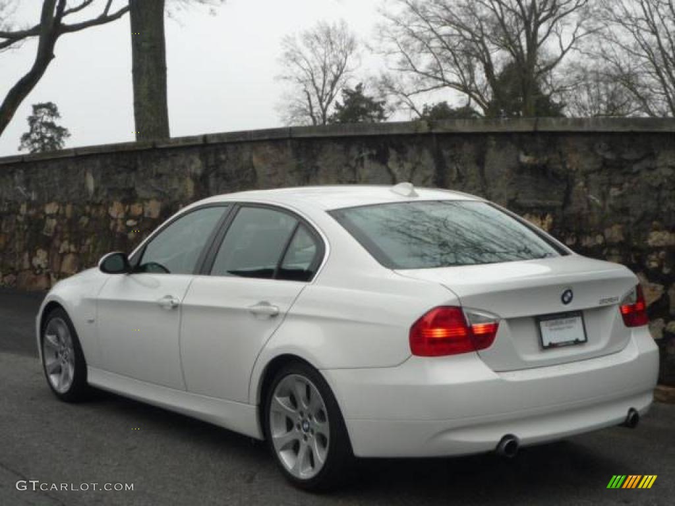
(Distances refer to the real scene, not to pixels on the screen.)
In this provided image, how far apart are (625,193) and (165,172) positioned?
6.21m

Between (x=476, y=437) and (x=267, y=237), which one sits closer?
(x=476, y=437)

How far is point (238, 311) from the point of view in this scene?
17.2 ft

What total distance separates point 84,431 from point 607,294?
316cm

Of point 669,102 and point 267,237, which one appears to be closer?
point 267,237

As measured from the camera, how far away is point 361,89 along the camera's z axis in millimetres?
63188

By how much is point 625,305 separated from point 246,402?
1.90 m

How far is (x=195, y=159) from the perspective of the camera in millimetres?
11969

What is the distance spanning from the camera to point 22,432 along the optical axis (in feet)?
20.0

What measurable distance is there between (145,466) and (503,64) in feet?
146

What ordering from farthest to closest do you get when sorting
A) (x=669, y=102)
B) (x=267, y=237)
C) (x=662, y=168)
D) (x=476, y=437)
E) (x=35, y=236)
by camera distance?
(x=669, y=102) > (x=35, y=236) > (x=662, y=168) > (x=267, y=237) > (x=476, y=437)

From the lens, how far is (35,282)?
48.7 ft

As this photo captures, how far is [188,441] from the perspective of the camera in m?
5.90

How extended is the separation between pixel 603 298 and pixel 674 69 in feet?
137

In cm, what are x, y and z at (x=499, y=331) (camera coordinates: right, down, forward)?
(69, 33, 441)

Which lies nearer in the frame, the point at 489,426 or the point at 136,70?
the point at 489,426

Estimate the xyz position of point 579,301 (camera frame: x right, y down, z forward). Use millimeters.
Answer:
(1096, 219, 4699)

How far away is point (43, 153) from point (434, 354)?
11362mm

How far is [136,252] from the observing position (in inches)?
256

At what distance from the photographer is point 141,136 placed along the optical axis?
49.0ft

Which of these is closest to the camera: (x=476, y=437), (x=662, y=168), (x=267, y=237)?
(x=476, y=437)

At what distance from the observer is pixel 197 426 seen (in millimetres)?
6305

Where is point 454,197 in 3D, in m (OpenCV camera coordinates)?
(0.64, -0.31, 5.72)
